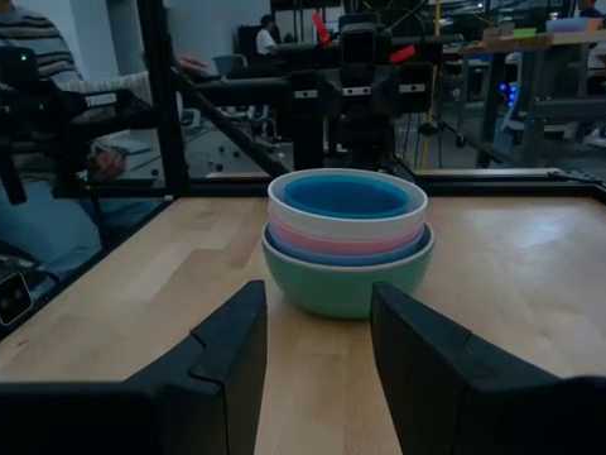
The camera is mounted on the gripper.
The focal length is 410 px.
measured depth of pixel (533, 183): 76 centimeters
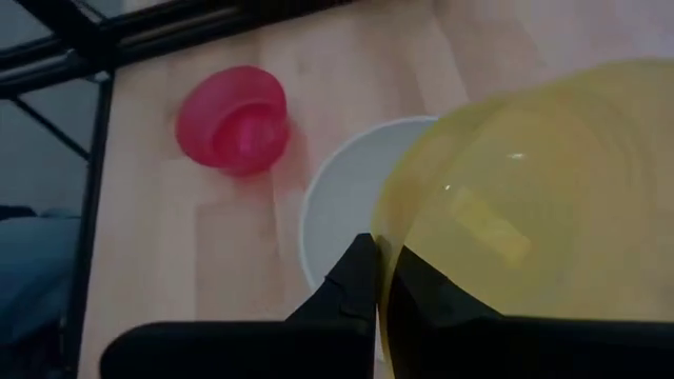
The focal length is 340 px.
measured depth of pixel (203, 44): 45 centimeters
